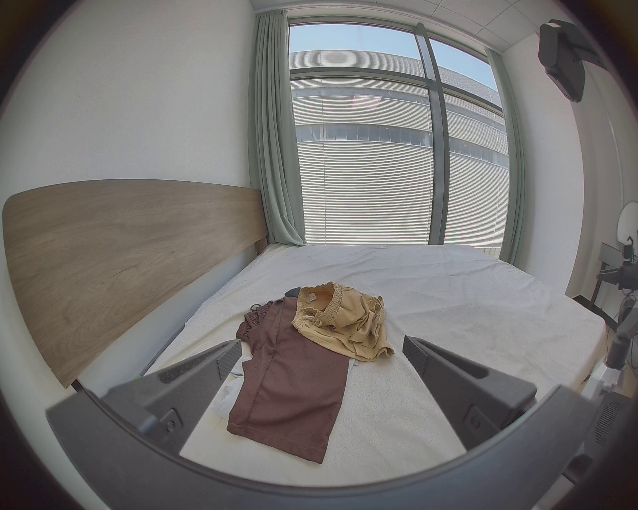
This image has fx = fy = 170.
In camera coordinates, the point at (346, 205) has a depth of 5 ft.
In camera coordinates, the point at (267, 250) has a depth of 4 ft.
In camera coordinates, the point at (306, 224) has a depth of 5 ft.
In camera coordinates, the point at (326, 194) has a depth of 5 ft.
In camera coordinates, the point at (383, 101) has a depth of 4 ft.
